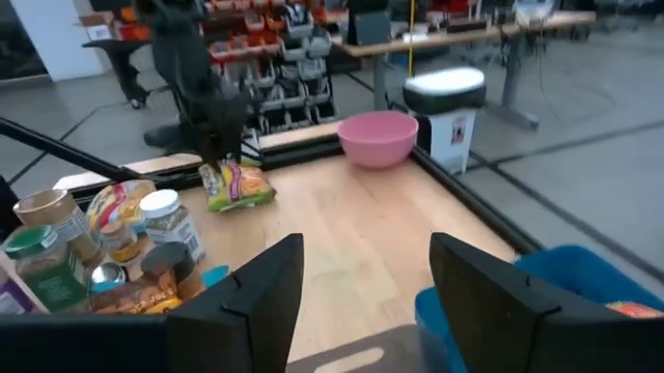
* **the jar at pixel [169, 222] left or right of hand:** left
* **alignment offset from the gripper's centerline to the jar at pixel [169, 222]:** left by 21.0 centimeters / down by 12.6 centimeters
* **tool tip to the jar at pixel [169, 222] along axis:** 27.0 centimeters
